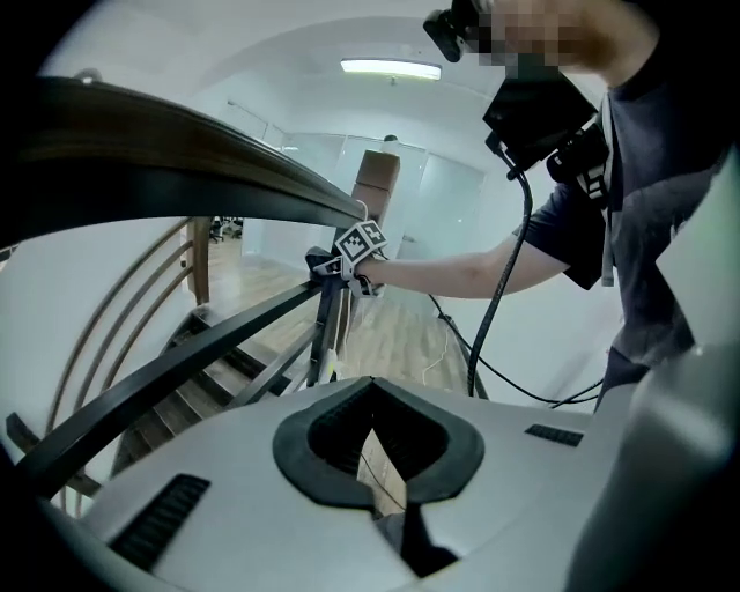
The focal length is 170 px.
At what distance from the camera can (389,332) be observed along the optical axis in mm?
1846

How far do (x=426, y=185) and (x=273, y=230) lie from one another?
259.3 cm

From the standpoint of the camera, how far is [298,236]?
2.703 metres

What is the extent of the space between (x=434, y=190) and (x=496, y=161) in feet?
3.419

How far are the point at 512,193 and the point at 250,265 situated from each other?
12.413 feet

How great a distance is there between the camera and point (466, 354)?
172.6 centimetres

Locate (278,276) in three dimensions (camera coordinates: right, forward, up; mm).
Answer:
(-1295, 2303, 255)

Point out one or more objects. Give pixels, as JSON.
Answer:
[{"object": "long strip light", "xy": [391, 69]}]

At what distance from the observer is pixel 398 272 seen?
13.68 inches

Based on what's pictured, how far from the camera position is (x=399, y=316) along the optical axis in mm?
2298

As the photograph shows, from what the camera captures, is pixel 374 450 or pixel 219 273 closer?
pixel 374 450

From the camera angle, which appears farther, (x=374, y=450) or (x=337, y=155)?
(x=337, y=155)

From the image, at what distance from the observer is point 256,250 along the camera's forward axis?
2.851 meters

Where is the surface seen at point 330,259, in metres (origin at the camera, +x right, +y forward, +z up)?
(-0.096, 0.417, 0.087)

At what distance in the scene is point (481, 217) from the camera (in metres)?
2.046

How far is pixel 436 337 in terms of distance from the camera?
2018 mm

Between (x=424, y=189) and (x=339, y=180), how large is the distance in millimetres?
1267
